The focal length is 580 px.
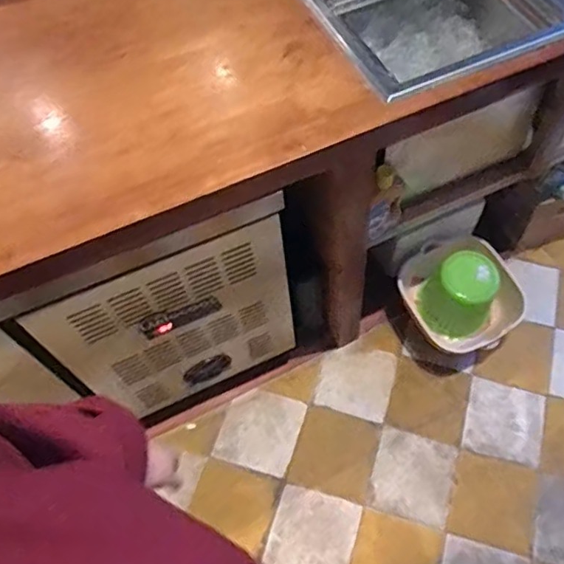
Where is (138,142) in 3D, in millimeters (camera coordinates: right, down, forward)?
(-222, -218, 914)

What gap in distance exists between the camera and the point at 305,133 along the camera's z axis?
886 millimetres

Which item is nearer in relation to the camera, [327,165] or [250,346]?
[327,165]

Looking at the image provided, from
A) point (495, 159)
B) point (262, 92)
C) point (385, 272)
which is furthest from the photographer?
point (385, 272)

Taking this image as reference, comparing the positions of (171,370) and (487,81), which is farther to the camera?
(171,370)

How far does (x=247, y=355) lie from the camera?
4.566ft

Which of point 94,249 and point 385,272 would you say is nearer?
point 94,249

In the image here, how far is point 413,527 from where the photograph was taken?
133.9 cm

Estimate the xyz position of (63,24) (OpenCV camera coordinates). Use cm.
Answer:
(-39.1, -46.5, 105.5)

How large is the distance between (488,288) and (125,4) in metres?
1.019

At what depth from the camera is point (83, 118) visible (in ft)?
3.074

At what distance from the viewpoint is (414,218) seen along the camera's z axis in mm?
1304

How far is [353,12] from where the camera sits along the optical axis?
1107 mm

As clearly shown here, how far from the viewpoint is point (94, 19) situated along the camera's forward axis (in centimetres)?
105.7

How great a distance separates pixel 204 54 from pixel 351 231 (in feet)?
1.385

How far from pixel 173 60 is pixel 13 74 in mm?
260

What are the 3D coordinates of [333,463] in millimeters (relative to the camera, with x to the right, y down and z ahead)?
(127, 436, 1432)

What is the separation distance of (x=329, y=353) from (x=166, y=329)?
21.24 inches

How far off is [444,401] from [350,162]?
772 millimetres

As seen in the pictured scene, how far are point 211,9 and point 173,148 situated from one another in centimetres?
33.9

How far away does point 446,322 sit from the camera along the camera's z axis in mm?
1494

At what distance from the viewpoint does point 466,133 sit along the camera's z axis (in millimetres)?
1175

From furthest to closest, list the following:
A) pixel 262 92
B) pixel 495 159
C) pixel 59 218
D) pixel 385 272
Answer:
pixel 385 272, pixel 495 159, pixel 262 92, pixel 59 218
